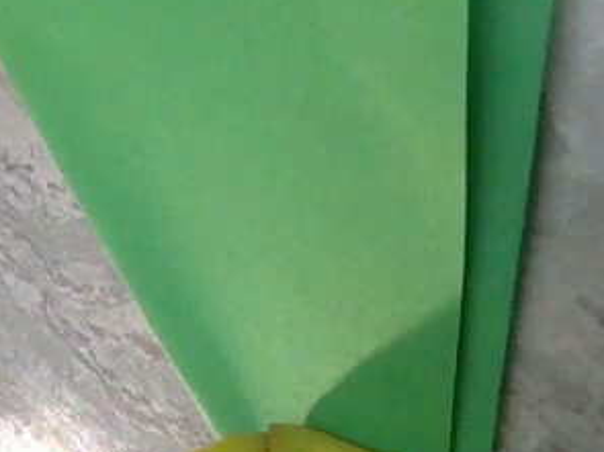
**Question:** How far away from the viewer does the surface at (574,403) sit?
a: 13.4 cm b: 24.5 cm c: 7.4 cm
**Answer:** c

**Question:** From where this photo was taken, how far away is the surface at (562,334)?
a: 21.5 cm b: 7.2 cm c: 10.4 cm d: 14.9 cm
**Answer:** b

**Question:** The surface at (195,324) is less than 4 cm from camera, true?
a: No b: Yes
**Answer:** a

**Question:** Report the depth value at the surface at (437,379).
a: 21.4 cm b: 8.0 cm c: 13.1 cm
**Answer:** b

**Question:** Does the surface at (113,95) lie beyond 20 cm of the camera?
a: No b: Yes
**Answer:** a

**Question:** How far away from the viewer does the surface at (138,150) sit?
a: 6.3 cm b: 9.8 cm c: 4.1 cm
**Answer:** b

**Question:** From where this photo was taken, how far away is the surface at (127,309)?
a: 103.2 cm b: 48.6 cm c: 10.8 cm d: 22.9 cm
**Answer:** c

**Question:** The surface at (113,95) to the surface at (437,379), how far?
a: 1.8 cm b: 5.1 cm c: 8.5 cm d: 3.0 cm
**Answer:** b

